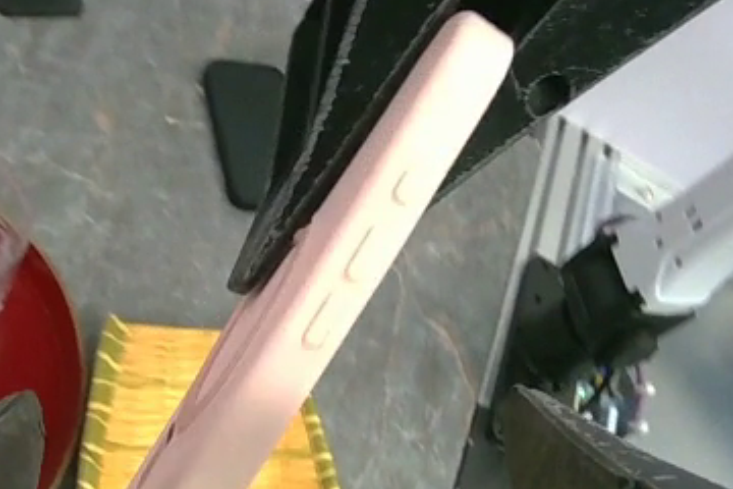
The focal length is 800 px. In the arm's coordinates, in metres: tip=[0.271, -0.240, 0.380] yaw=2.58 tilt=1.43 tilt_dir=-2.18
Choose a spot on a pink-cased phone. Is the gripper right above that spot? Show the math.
Pink-cased phone: at (279, 341)
Where the gripper would land: (271, 404)
Gap right in the image: about -0.003 m
Gap up in the image: about 0.008 m
Image right, in the arm's axes = (cos(yaw), sin(yaw)) = (cos(2.58), sin(2.58)) = (-0.846, 0.533)
Image up, in the arm's axes = (-sin(yaw), cos(yaw)) = (-0.533, -0.846)
Move = gap right * image right + gap up * image up = -0.003 * (-0.846, 0.533) + 0.008 * (-0.533, -0.846) = (-0.002, -0.008) m
Goal = tip + move = (0.271, -0.240) + (-0.002, -0.008) = (0.269, -0.248) m
Distance to move = sqrt((-0.002)^2 + (-0.008)^2) = 0.008 m
Lined up (within 0.02 m)? 0.008 < 0.02, so yes
